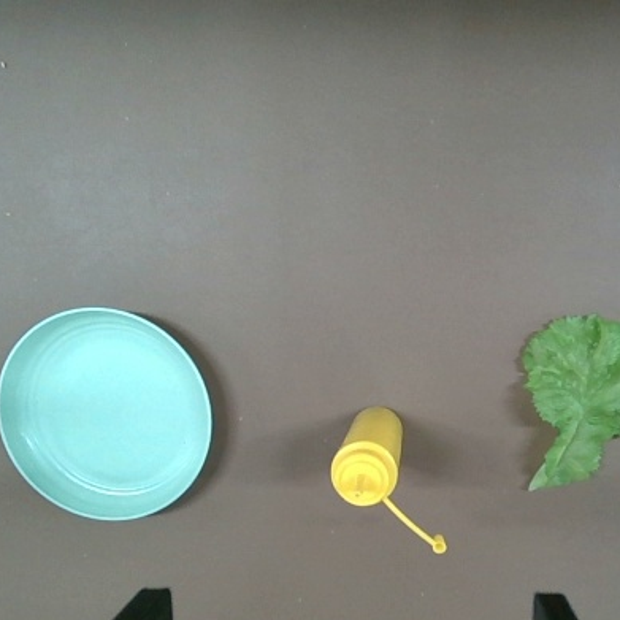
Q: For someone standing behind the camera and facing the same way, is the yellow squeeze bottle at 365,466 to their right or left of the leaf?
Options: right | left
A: left
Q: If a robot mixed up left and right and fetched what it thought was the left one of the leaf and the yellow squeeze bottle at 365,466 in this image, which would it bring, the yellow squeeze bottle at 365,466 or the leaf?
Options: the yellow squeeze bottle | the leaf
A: the leaf
